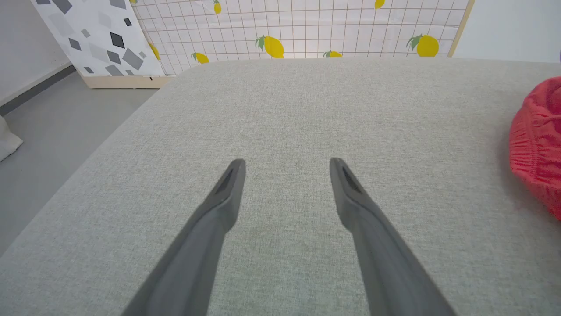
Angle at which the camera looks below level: 49°
